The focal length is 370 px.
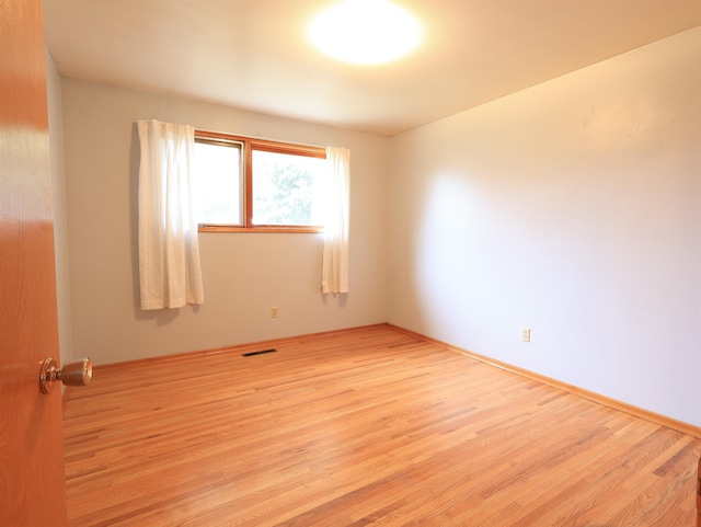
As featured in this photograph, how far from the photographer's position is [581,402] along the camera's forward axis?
2.65 metres

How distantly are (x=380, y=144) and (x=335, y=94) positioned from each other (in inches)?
58.6

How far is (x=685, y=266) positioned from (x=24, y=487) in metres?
3.05

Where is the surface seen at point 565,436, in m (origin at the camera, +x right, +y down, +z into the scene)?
(1.27, 1.02, 2.19)

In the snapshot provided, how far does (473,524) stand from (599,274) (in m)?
1.97

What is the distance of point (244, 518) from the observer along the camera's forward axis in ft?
5.04

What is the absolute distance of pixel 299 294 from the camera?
4176 millimetres

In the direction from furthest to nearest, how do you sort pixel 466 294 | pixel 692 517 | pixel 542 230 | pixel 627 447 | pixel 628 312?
pixel 466 294 → pixel 542 230 → pixel 628 312 → pixel 627 447 → pixel 692 517

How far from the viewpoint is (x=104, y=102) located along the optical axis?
3.10 metres

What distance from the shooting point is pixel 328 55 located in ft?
8.33

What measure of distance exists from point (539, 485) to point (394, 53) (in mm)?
2637

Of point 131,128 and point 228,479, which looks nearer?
point 228,479

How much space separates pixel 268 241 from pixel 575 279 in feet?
9.28

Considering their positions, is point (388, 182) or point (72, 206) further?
point (388, 182)

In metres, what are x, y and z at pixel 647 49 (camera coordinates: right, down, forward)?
(1.91, -1.37, 2.38)

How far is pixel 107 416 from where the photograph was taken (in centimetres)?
238

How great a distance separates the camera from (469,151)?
362 centimetres

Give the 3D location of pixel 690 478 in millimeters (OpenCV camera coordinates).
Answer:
(1648, 1041, 1803)

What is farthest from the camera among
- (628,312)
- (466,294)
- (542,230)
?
(466,294)

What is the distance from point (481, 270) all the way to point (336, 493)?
248 centimetres

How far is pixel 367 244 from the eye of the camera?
183 inches

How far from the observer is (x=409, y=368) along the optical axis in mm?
3326

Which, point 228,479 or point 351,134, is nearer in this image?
point 228,479
